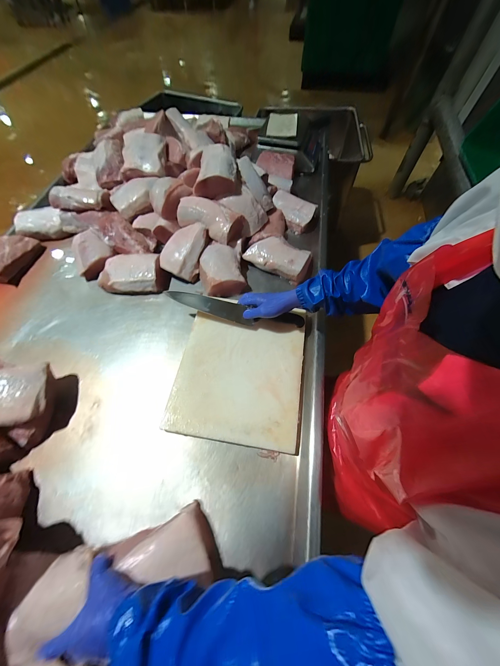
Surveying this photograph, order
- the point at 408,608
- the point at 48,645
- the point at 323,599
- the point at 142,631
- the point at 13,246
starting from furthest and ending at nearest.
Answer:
the point at 13,246, the point at 48,645, the point at 142,631, the point at 323,599, the point at 408,608

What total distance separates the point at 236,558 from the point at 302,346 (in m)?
0.451

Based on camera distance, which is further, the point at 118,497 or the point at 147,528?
the point at 118,497

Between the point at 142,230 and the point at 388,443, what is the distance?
88.2 cm

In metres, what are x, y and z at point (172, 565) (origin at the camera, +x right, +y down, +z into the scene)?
(-0.126, 0.379, 0.384)

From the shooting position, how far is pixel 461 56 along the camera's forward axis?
4.252ft

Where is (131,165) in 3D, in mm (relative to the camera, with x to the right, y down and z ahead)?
(-396, -558, 784)

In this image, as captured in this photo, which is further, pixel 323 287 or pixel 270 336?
pixel 270 336

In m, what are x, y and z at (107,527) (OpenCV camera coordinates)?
(-0.275, 0.375, 0.454)

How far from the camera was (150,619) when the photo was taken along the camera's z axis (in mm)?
278

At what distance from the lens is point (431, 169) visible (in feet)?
6.092

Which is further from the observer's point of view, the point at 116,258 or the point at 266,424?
the point at 116,258

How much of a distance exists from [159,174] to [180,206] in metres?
0.241

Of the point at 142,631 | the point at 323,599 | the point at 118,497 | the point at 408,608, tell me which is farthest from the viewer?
the point at 118,497

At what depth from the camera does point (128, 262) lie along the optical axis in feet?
2.383

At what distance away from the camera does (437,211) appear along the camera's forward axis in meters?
1.574

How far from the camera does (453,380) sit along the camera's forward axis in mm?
169

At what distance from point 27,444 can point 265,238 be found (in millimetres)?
798

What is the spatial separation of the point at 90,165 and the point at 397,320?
121.6cm

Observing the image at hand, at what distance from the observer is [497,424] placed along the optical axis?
13.2 cm

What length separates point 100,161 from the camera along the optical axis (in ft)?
2.876

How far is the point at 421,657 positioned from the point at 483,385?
148 millimetres

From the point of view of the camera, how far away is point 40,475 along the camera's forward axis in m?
0.507
